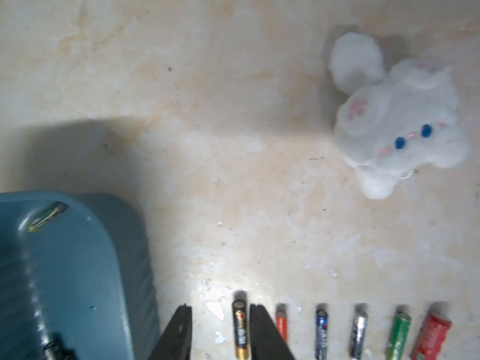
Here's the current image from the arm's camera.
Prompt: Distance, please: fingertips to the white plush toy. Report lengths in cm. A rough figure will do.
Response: I'd put it at 15 cm.

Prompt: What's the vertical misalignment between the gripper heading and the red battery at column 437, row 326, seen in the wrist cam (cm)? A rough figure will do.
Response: Looks like 8 cm down.

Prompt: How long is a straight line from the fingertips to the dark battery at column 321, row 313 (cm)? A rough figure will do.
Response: Around 14 cm, I'd say.

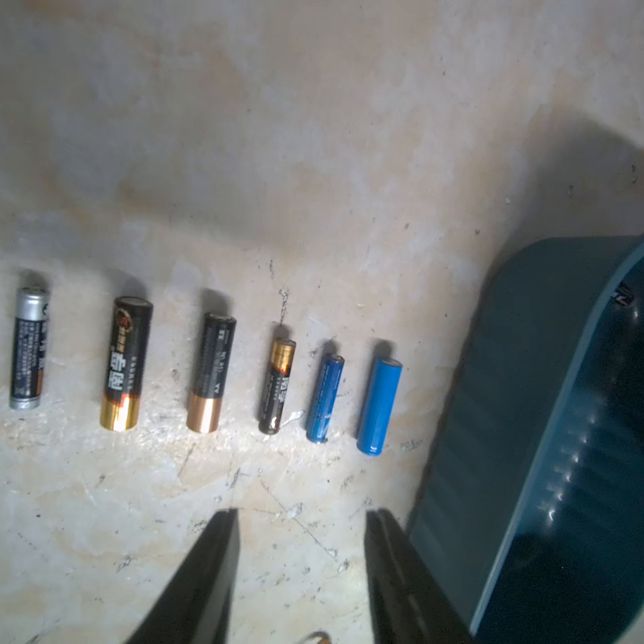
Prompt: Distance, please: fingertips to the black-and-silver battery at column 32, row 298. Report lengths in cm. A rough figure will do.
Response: I'd put it at 12 cm.

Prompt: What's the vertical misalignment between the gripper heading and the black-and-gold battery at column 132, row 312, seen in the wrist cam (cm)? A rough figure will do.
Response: Looks like 3 cm up.

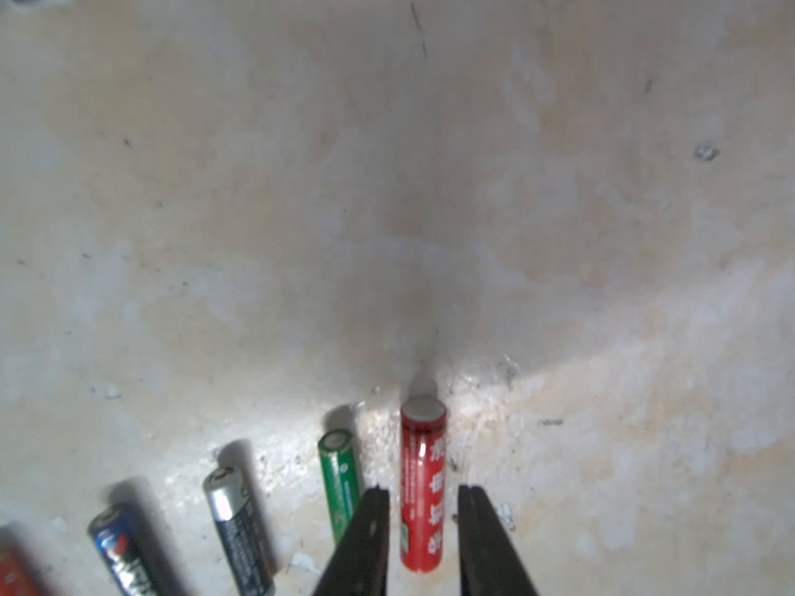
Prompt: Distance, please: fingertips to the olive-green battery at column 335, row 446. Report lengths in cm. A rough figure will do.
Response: I'd put it at 3 cm.

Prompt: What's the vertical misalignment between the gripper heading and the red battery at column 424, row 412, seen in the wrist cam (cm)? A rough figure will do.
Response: Looks like 1 cm up.

